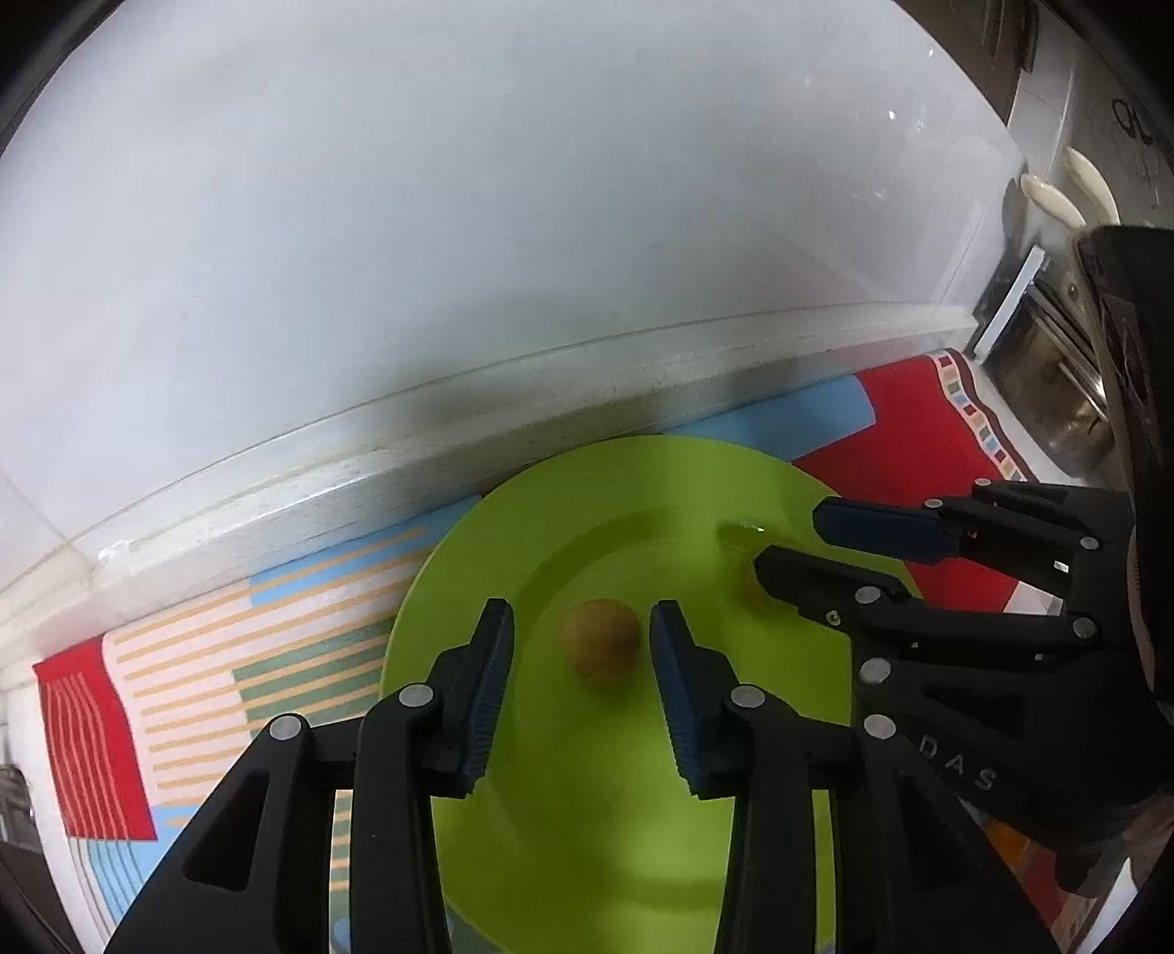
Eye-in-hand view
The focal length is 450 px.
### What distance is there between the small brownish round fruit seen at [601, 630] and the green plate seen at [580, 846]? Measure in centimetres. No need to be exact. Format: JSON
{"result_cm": 7}

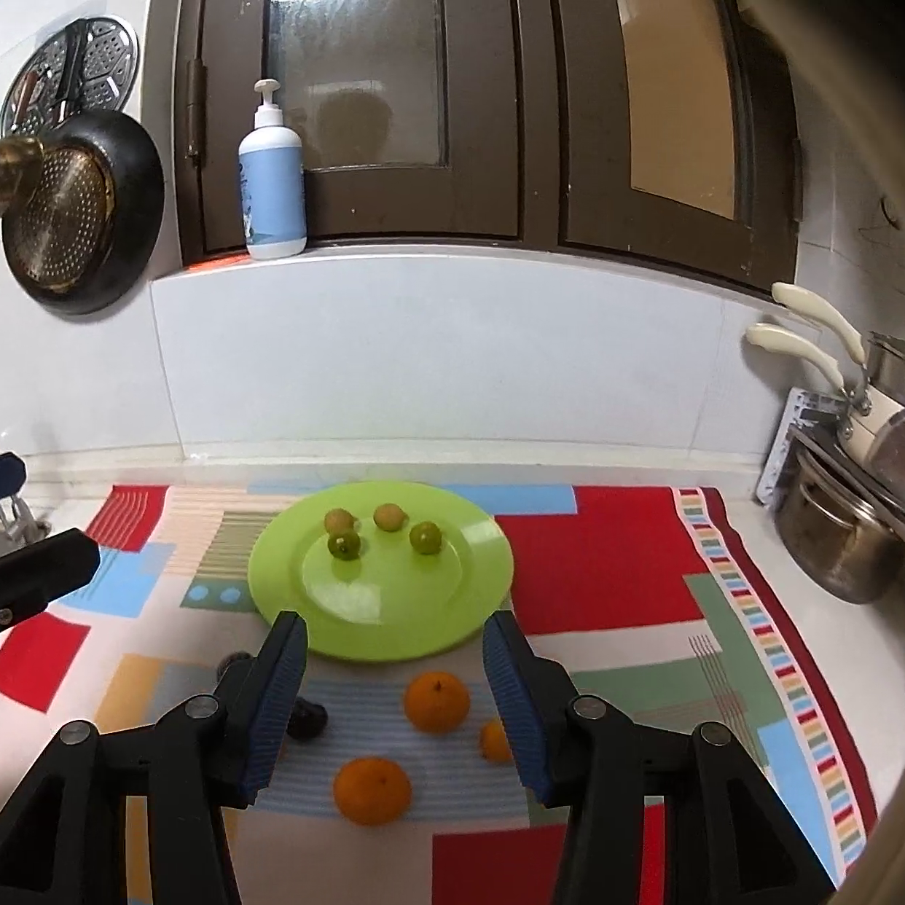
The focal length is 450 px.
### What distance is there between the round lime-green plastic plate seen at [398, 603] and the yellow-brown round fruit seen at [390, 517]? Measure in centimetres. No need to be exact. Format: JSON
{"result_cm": 9}

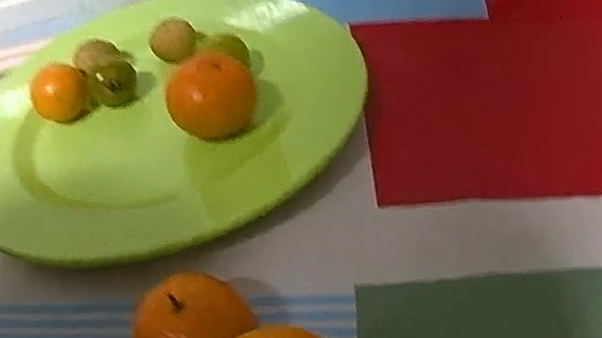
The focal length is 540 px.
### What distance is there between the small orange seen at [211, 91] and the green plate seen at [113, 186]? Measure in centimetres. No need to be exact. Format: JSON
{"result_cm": 6}

